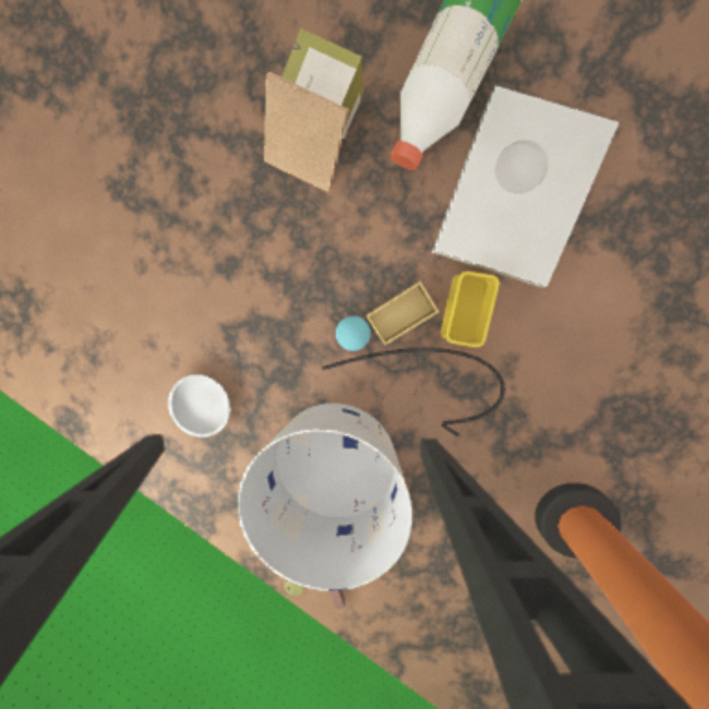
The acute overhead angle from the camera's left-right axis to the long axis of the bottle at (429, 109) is 63°.
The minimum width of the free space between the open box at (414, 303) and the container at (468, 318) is 1.2 cm.
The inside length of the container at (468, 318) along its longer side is 7.2 cm.
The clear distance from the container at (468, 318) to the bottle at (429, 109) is 11.8 cm.
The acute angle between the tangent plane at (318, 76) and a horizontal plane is 0°.
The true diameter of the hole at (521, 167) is 5.2 cm.
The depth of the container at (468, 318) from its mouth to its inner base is 3.0 cm.
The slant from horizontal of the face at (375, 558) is 86°.
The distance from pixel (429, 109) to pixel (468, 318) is 21.4 cm.
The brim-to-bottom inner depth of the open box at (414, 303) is 2.8 cm.
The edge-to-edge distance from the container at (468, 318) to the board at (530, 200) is 0.9 cm.
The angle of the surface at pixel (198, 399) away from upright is 87°.
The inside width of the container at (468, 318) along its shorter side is 3.6 cm.
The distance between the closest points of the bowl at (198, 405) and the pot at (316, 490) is 6.6 cm.
